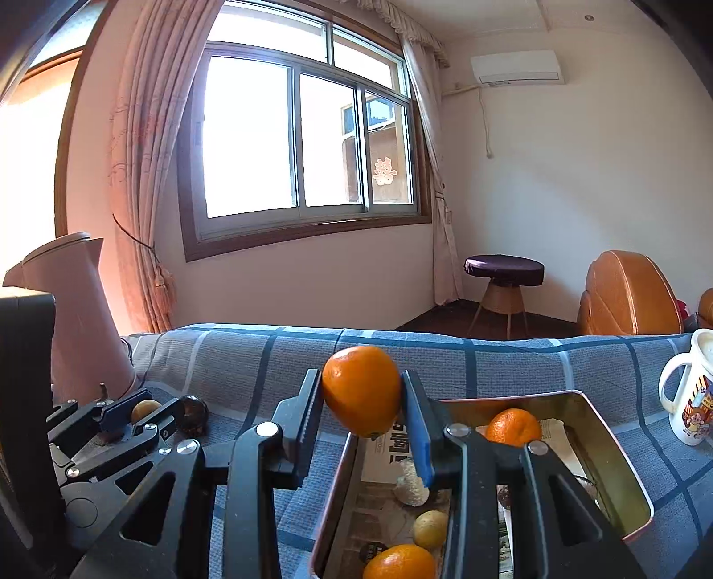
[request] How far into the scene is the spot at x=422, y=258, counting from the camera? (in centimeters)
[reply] about 214.4 centimeters
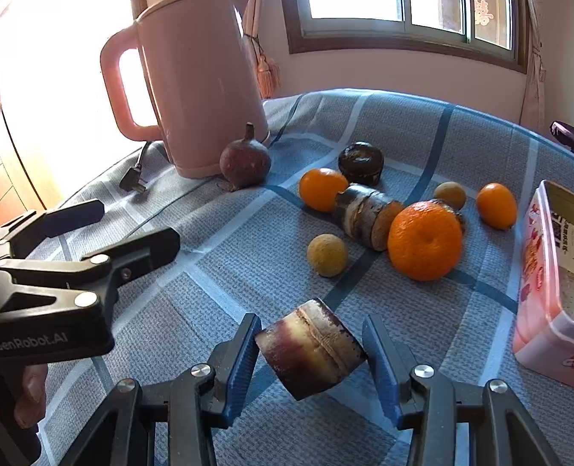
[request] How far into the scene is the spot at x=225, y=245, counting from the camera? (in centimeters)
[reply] about 20.1 centimeters
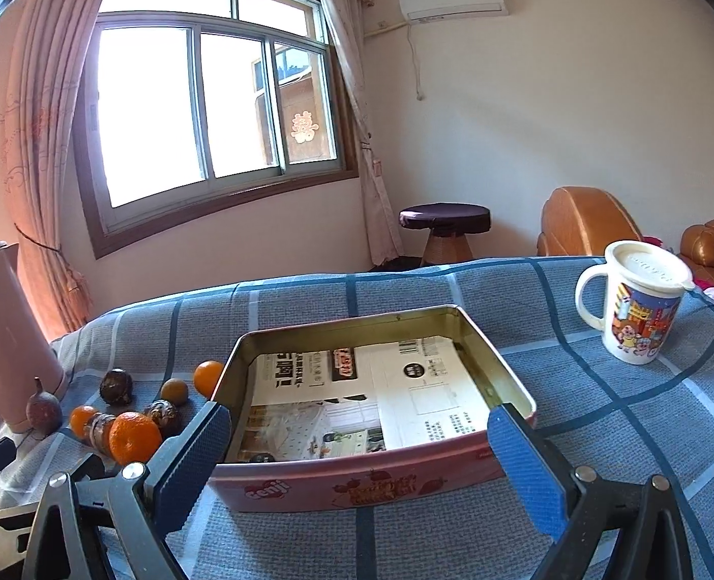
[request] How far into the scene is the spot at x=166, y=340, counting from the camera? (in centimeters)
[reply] about 31.1 centimeters
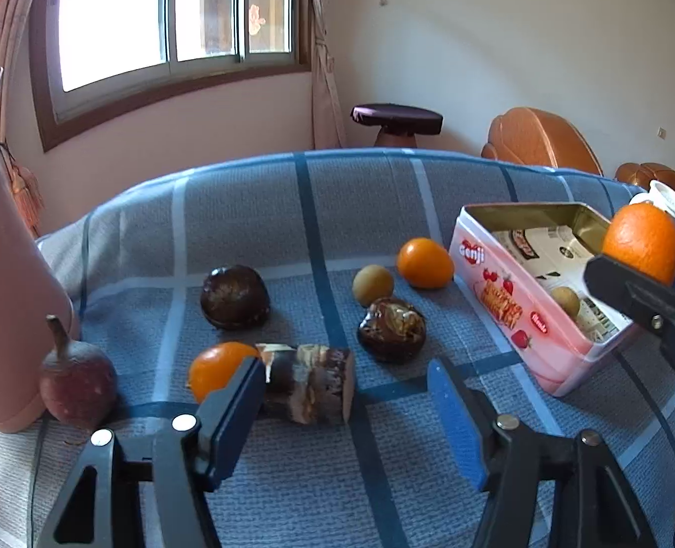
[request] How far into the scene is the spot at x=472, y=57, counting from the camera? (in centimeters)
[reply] about 171.8 centimeters
